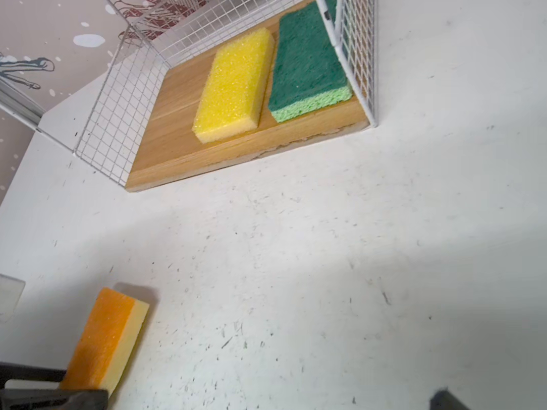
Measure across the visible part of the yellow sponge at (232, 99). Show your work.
Actual span ≈ 12.1 cm
Edges: (221, 138), (253, 31)
Span in the image = √((253 − 221)² + (138 − 31)²) = 112 px
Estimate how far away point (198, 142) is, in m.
0.364
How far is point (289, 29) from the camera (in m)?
0.329
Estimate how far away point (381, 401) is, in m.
0.187
